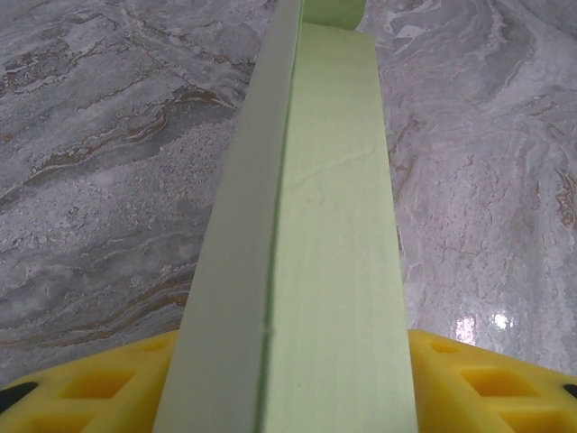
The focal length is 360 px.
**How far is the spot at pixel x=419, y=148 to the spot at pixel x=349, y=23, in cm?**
13.9

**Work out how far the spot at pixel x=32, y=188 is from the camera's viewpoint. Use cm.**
20.4

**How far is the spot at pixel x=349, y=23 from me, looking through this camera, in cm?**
13.4

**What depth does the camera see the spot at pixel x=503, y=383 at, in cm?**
6.9

